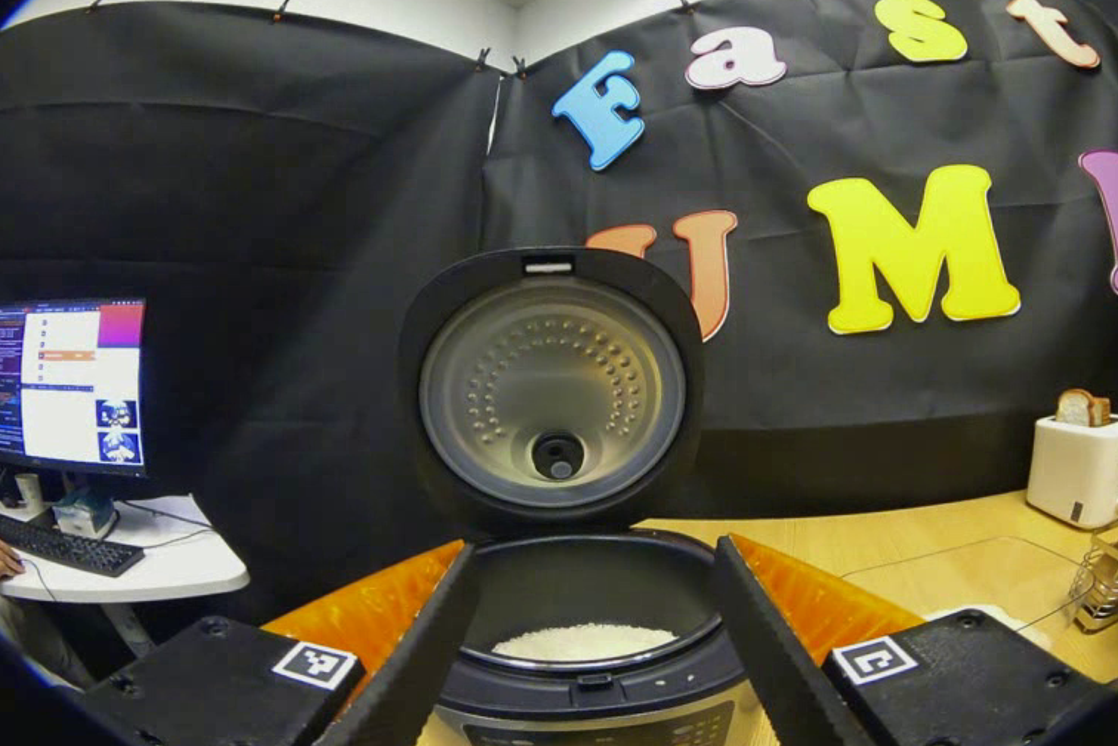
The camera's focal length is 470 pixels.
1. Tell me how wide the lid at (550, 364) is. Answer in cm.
20.2 centimetres.
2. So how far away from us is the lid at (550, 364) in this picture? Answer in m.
0.315 metres.
